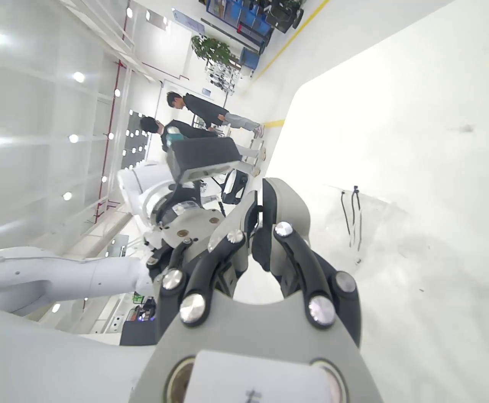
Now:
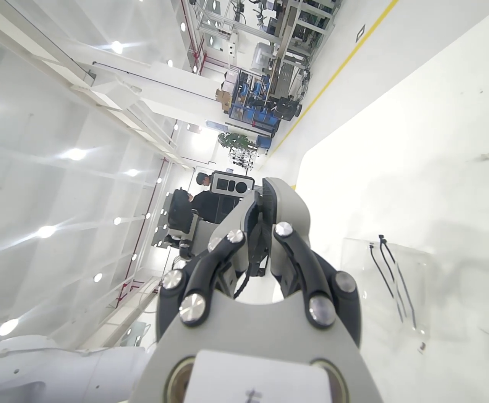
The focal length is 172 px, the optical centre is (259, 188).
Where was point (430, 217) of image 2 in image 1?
[400, 175]
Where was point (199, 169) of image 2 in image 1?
[168, 85]
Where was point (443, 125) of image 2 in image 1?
[451, 84]
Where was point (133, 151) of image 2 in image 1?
[72, 44]
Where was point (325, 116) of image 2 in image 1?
[328, 35]
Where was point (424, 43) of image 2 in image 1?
out of view
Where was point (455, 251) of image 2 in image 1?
[409, 204]
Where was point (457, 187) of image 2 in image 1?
[434, 152]
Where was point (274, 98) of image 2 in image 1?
out of view
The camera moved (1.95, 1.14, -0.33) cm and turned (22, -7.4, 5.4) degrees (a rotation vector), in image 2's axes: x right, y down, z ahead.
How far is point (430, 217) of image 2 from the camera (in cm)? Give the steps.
Match in image 1: (400, 175)
Lens distortion: small
Corrected for the turn = (400, 175) rotated by (-22, 7.4, -5.4) degrees = (449, 228)
Disparity in x = 449 − 430 = 19 px
Pixels from centre = 449 − 259 = 190 px
Depth = (focal length × move right − pixels from centre × move ahead) ÷ disparity = (172 × 1.95 − 190 × (-0.33)) ÷ 19 = (335.4 − (-62.7)) ÷ 19 = 398.1 ÷ 19 = 21.0 cm
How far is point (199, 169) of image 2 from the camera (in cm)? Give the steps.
Match in image 1: (168, 85)
Lens distortion: small
Corrected for the turn = (168, 85) rotated by (-22, 7.4, -5.4) degrees = (199, 170)
Disparity in y = 170 − 169 = 1 px, too small to triangulate
Depth by eye ≈ 703.0 cm
